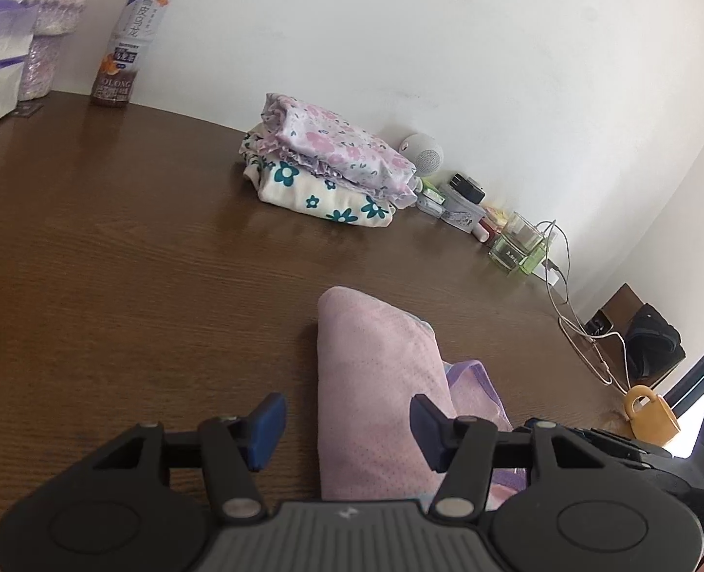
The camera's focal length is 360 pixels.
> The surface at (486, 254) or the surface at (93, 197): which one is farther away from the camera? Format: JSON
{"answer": "surface at (486, 254)"}
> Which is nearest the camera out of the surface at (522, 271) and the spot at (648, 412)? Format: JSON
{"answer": "spot at (648, 412)"}
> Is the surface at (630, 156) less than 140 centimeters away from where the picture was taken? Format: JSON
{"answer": true}
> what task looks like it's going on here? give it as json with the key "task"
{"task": "folding or stacking cloths"}
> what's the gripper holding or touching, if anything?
maybe some pink cloth between its fingers
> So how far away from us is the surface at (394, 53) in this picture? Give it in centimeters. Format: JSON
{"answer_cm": 53.0}
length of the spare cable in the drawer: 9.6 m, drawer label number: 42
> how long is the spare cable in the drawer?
the spare cable is 9.6 m long.
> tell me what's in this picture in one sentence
a black two-fingered gripper is over a dark brown table with pink cloth in front of it, a small pile of folded floral cloths further back, and a bottle, a yellow mug and various small items around the edges.
